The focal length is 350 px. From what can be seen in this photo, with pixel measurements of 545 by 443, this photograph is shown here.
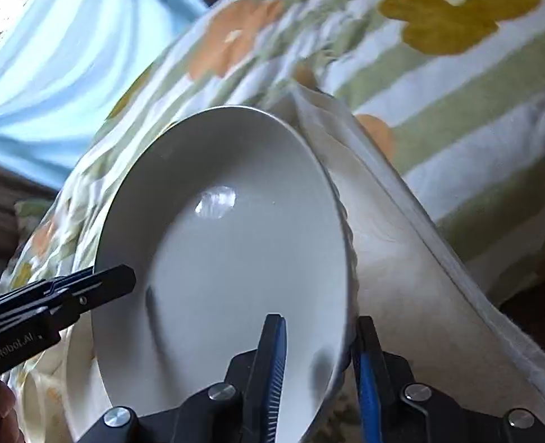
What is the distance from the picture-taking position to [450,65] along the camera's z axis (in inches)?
14.02

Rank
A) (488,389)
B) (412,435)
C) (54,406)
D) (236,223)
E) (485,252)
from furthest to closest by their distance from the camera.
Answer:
(485,252), (54,406), (236,223), (488,389), (412,435)

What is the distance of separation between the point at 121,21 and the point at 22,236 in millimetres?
959

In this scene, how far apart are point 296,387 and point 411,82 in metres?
0.392

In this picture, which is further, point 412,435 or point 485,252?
point 485,252

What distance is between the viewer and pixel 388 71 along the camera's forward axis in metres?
0.412

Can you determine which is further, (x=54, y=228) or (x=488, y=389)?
(x=54, y=228)

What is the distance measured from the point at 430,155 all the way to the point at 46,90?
132.2cm

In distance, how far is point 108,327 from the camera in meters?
0.195

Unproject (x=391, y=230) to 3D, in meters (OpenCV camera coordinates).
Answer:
(0.058, 0.004, 0.162)

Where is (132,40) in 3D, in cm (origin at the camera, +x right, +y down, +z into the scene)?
(-52.5, -65.7, 106.1)

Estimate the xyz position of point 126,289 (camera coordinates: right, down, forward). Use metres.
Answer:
(-0.089, 0.039, 0.193)

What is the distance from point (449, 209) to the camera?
32.2 centimetres

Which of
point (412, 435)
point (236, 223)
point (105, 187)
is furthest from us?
point (105, 187)

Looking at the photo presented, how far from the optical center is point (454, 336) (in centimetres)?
12.7

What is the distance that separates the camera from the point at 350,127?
14.0 cm

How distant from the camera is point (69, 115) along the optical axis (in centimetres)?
113.5

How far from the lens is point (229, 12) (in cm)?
74.9

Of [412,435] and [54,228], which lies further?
[54,228]

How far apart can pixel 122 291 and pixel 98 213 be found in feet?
2.255

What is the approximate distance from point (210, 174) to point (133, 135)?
0.731 metres

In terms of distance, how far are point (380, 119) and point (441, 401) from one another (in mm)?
378

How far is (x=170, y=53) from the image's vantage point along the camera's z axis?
846mm
